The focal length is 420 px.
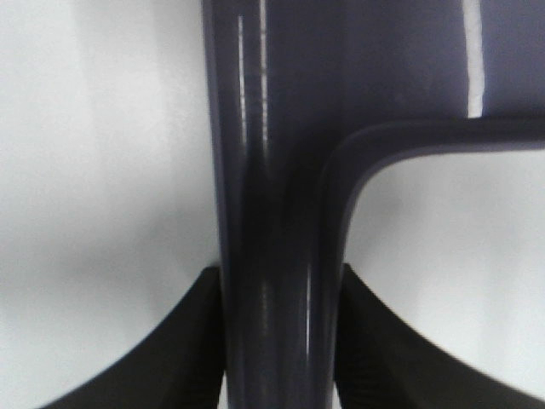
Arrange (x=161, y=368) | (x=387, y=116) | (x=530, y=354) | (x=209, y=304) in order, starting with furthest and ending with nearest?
1. (x=530, y=354)
2. (x=387, y=116)
3. (x=209, y=304)
4. (x=161, y=368)

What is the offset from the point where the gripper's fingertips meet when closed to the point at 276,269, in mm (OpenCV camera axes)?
(2, -7, 5)

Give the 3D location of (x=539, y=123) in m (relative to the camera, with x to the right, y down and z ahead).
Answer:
(0.078, -0.018, 0.123)

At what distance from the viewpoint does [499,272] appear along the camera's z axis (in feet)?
0.456

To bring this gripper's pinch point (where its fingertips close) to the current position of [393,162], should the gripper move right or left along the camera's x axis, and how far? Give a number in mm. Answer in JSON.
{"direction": "right", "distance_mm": 36}

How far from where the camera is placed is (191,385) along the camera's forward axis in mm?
77

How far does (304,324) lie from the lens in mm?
133

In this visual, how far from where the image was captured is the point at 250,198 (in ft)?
0.393

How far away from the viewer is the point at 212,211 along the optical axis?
124 millimetres

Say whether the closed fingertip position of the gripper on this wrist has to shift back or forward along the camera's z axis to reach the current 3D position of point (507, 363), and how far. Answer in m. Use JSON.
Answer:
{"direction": "forward", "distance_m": 0.033}

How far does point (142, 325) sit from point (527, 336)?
0.133 m

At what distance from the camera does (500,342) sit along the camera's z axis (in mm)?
150

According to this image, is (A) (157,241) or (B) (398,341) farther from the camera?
(A) (157,241)

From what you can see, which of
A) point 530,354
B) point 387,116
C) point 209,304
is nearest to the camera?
point 209,304

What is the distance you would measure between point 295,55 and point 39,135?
0.234 feet

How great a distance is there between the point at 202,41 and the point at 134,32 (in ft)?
0.055

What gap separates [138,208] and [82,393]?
0.064 m

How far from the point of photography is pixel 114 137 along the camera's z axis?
11.5cm

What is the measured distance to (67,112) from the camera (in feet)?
0.367

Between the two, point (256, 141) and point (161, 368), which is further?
point (256, 141)

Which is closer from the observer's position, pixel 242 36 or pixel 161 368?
pixel 161 368

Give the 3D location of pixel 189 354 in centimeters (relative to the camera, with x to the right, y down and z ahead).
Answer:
(-1.5, 3.0, 7.7)

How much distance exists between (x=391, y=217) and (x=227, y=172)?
52 millimetres

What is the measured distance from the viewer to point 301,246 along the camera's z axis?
0.412 ft

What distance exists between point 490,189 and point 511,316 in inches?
1.98

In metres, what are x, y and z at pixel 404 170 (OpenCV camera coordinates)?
(0.039, -0.004, 0.124)

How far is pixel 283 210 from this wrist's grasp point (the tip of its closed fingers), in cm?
2.5
